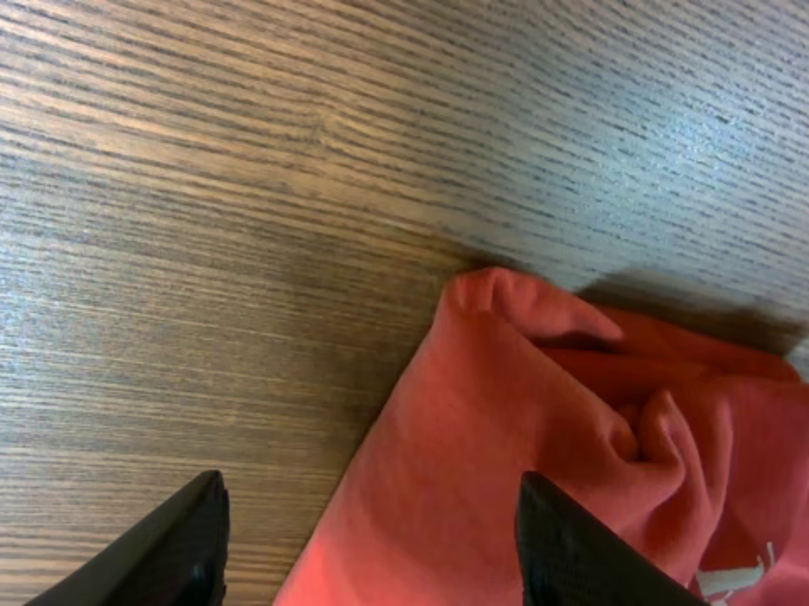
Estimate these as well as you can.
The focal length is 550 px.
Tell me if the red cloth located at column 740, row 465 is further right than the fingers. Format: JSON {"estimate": true}
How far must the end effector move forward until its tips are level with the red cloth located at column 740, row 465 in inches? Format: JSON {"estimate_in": 1.5}
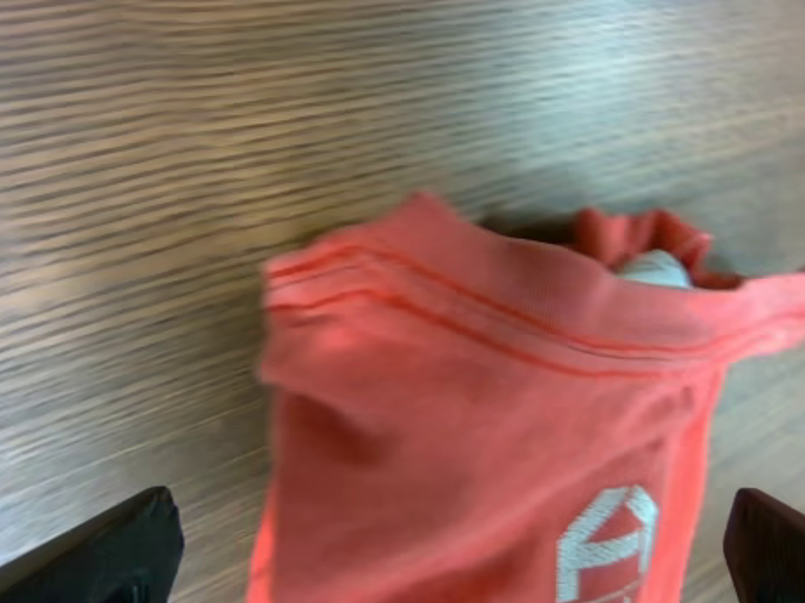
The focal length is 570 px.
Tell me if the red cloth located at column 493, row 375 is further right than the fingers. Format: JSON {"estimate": true}
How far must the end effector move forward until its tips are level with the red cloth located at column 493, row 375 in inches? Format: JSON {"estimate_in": 2.1}
